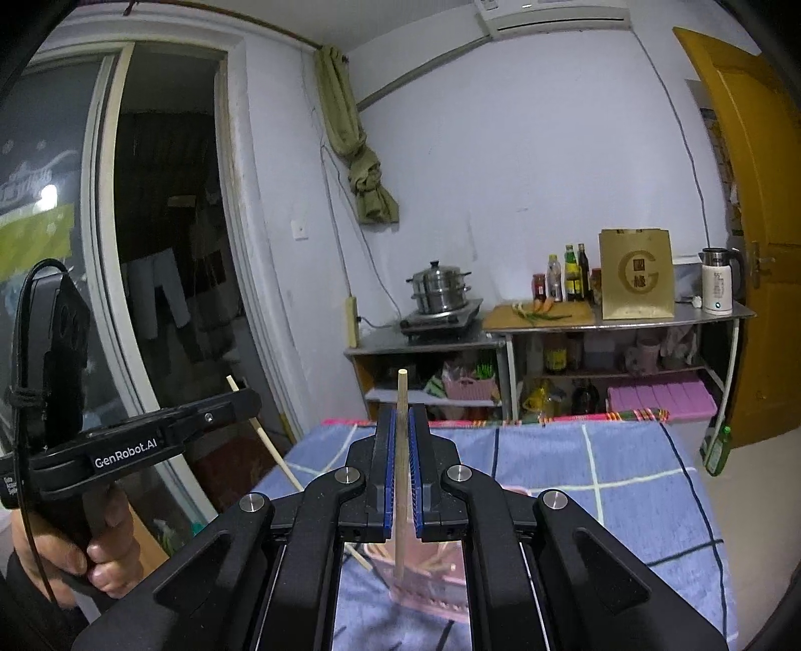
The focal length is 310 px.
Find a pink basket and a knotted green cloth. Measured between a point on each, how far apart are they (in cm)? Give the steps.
Pink basket: pixel (460, 389), depth ≈ 126.9 cm
Knotted green cloth: pixel (376, 207), depth ≈ 157.3 cm
Difference in the image plane ≈ 100.2 cm
Depth difference = 157.3 - 126.9 = 30.4 cm
Total distance = √(difference in the image plane² + depth difference²) = √(100.2² + 30.4²) = 104.7 cm
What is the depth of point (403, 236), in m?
1.681
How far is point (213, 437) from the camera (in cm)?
218.4
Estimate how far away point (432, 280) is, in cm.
133.6
